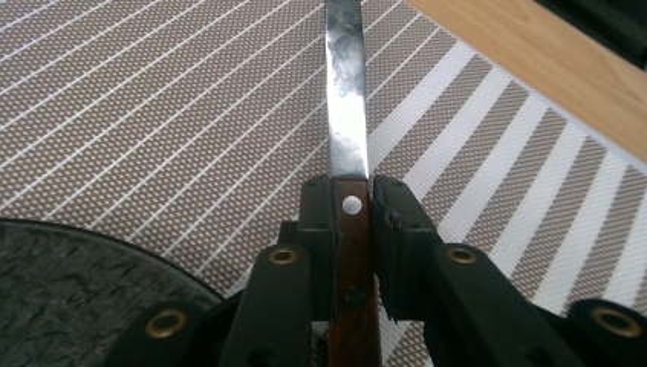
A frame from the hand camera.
[request] Is the point at (352, 308) further back in the scene than the point at (84, 211)?
[reply] no
[request] Quick check: how far is the point at (84, 211) from the point at (193, 225)? Use cm. Just the number.
[reply] 3.7
[request] Estimate depth: the point at (193, 225). Use cm. Just the number.
[reply] 11.9
[request] Does the point at (282, 103) lie beyond 7 cm of the camera?
[reply] yes
[request] I'd like the distance from the camera to the point at (83, 38). Use cm. Just the number.
[reply] 13.8
[request] What's the z-distance of the point at (331, 54) from the camera? Use cm. Just the number.
[reply] 11.1
[request] What's the distance from my viewpoint to the point at (72, 150)? Use cm. Just the number.
[reply] 12.1
[request] how far between the point at (331, 54) and the point at (72, 150)
Use cm. Just the number.
[reply] 10.1
